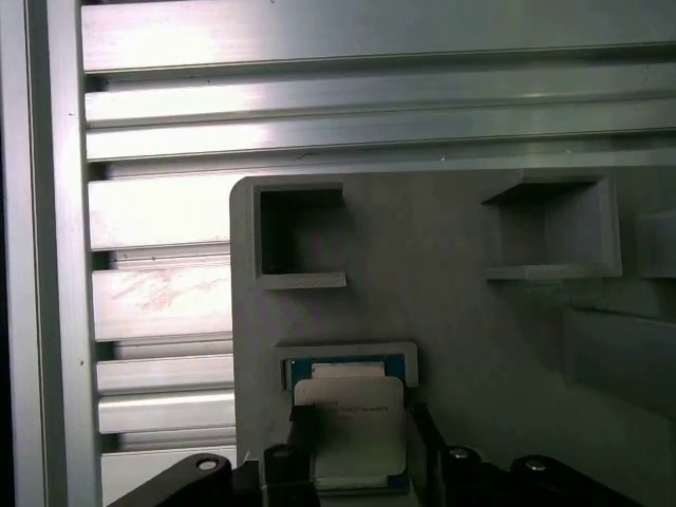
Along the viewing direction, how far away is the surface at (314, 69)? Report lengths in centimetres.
18.9
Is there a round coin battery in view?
no
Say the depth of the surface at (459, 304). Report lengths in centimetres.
17.9
